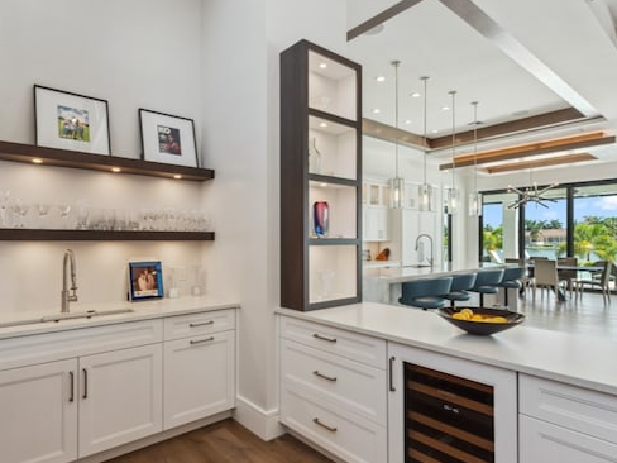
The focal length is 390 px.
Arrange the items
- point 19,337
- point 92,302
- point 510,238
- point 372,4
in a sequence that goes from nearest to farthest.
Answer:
point 19,337
point 92,302
point 372,4
point 510,238

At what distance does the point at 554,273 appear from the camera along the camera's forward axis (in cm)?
759

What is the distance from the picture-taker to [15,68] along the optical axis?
2358 millimetres

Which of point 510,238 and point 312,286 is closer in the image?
point 312,286

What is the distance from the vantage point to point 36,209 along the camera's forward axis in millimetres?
2344

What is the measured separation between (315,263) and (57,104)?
2.03m

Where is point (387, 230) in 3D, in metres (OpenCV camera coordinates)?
(1.68, 0.00, 8.49)

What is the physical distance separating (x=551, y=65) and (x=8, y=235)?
4.94 metres

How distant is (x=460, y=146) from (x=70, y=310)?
7.40m

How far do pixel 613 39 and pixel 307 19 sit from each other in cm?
295

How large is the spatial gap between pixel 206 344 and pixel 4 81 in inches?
81.8

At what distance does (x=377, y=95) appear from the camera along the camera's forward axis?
567 cm

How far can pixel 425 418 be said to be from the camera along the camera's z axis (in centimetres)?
176

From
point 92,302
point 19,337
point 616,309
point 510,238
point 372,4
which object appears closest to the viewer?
point 19,337

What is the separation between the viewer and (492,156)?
9.03m

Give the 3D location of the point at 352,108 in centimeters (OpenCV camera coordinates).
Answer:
(30, -86, 276)

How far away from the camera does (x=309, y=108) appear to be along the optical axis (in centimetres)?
248

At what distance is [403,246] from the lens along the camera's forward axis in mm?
8342

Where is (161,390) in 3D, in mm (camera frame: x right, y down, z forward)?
(-913, 982, 2338)

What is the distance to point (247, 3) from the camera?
8.92 ft

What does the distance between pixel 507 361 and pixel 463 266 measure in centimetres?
460

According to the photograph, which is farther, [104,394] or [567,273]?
[567,273]

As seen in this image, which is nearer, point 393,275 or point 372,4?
point 372,4
